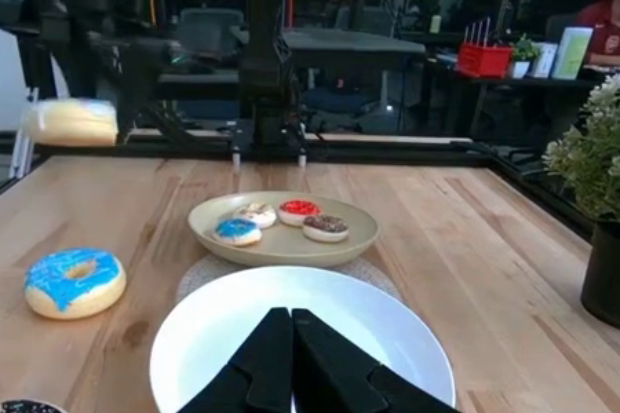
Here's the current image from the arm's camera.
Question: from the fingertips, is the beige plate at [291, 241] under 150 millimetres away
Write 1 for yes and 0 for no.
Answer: 0

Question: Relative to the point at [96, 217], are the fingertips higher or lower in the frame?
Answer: Lower.

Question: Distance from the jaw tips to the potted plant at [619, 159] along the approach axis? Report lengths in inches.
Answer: Approximately 8.4 inches.

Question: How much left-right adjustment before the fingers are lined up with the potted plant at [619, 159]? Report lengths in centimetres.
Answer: 24.1 centimetres right.

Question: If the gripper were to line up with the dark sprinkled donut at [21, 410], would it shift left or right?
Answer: Left.

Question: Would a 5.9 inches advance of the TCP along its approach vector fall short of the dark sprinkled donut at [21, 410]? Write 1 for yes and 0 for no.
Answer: 0

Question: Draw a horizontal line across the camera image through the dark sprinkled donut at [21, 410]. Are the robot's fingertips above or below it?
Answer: Above.

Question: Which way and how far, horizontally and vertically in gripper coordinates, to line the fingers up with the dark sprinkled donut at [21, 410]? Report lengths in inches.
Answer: 5.5 inches left / 4.5 inches down.

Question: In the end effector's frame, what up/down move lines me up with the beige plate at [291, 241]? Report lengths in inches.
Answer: 4.1 inches down.

